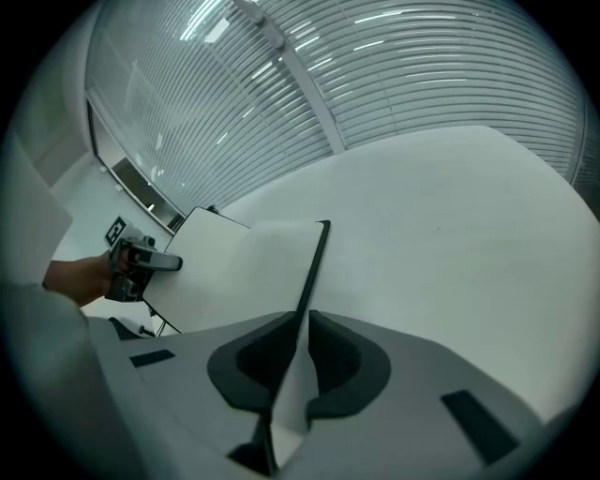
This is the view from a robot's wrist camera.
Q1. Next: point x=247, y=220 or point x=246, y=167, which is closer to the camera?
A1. point x=247, y=220

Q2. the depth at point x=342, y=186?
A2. 241 mm

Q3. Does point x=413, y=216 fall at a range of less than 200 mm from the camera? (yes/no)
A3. yes

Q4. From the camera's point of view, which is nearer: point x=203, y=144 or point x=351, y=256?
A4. point x=351, y=256

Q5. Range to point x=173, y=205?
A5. 795 mm

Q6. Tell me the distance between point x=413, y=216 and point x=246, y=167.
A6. 551 mm

